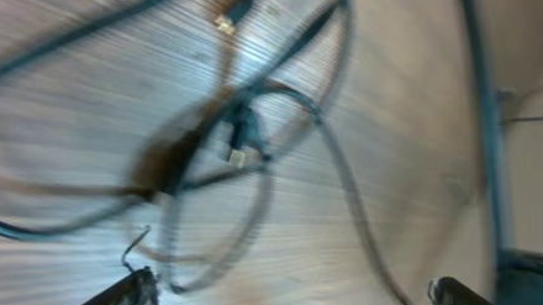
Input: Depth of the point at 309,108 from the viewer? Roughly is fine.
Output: ~33 cm
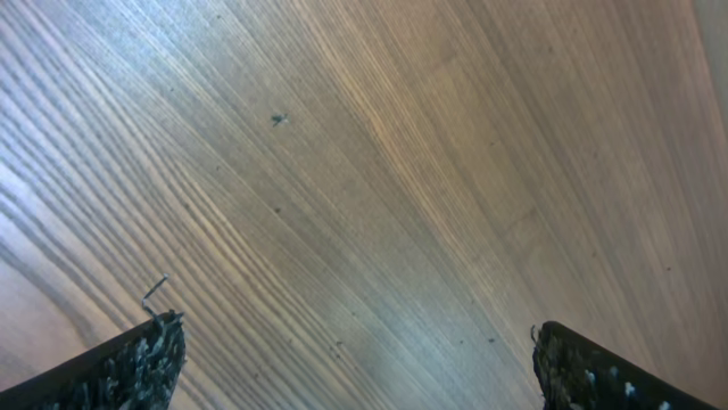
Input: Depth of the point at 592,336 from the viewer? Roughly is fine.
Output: ~42 cm
